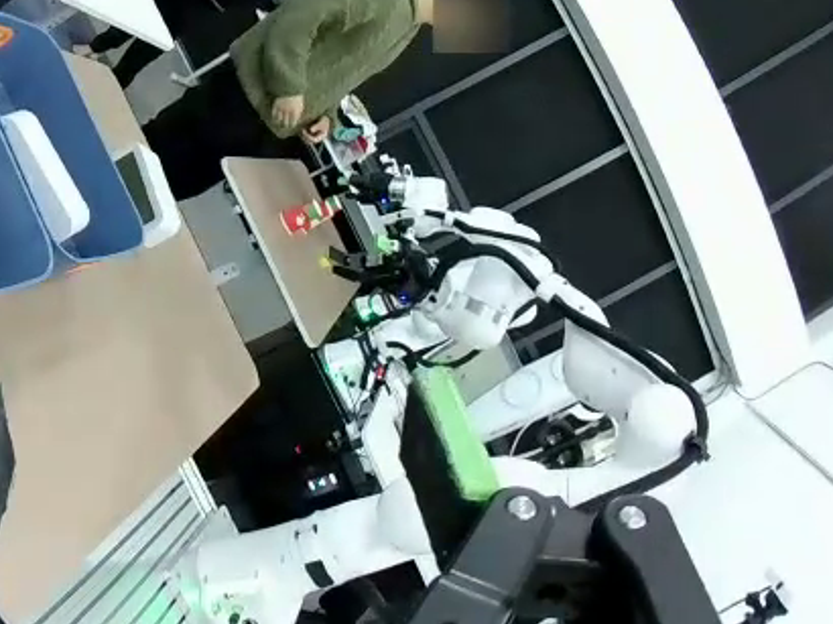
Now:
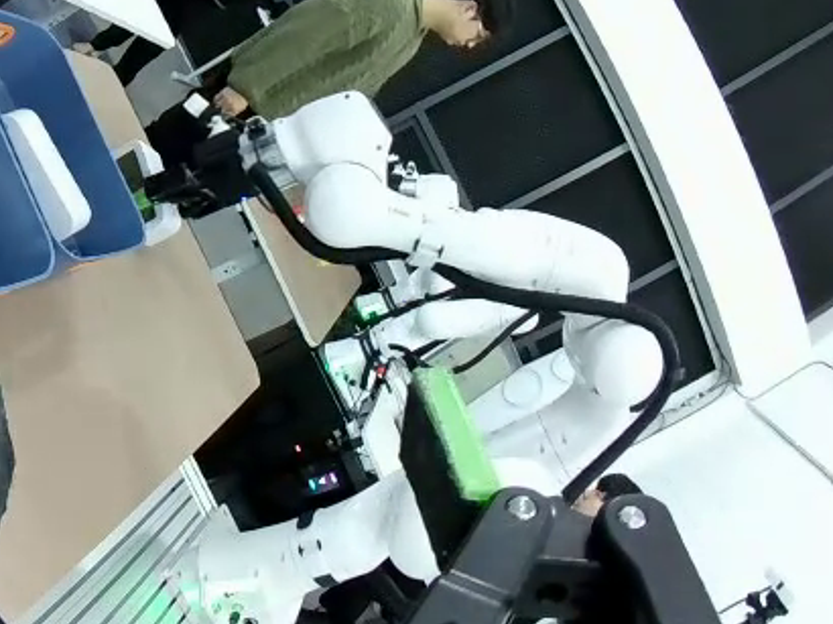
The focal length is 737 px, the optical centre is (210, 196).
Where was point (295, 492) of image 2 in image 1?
[295, 494]
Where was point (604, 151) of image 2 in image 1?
[603, 152]
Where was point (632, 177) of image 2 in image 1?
[631, 179]
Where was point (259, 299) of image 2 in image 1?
[258, 301]
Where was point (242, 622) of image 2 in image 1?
[242, 623]
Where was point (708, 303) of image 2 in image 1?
[707, 305]
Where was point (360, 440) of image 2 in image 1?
[360, 441]
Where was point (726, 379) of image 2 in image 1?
[725, 379]
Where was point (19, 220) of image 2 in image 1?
[18, 222]
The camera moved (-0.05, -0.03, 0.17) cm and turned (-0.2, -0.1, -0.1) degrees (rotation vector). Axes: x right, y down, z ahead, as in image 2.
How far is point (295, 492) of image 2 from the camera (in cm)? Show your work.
Same point in image 1: (295, 494)
Lens distortion: too large to triangulate
Depth by eye: about 271.9 cm
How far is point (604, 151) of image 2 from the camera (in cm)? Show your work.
Same point in image 1: (603, 152)
Lens distortion: too large to triangulate
Depth by eye: about 394.8 cm
